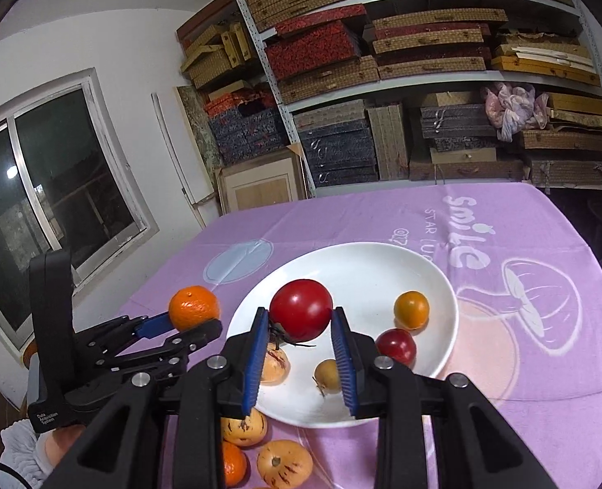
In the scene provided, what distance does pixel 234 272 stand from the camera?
48.3 centimetres

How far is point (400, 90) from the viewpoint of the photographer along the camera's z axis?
1079 millimetres

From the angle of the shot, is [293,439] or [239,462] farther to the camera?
[293,439]

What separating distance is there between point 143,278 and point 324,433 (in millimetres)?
1428

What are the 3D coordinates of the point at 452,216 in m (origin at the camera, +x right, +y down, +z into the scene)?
(0.283, -0.055, 0.408)

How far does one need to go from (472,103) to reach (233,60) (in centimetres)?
140.2

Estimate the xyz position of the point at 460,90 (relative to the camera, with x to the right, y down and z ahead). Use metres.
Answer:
(0.802, -0.786, 0.905)

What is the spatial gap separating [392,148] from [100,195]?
167.1cm

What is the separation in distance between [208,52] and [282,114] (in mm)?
714

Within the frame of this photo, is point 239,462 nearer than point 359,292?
Yes

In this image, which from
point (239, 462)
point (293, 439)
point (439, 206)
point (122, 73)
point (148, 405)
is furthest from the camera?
point (122, 73)

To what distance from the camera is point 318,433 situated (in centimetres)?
18.0

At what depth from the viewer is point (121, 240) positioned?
1.23m

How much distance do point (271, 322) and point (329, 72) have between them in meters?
1.29

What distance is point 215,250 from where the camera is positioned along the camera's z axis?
2.005 feet

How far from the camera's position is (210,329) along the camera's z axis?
18.5 cm

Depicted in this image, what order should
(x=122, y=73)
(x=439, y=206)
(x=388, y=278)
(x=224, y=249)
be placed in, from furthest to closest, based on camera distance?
(x=122, y=73) > (x=224, y=249) > (x=439, y=206) > (x=388, y=278)

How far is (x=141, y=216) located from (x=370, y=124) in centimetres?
143.4

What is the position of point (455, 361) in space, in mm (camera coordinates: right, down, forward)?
(153, 114, 194)

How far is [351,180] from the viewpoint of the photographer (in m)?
1.39

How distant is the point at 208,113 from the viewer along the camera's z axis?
61.46 inches

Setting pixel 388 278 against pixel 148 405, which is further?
pixel 388 278

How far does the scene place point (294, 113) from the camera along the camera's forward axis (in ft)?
4.28
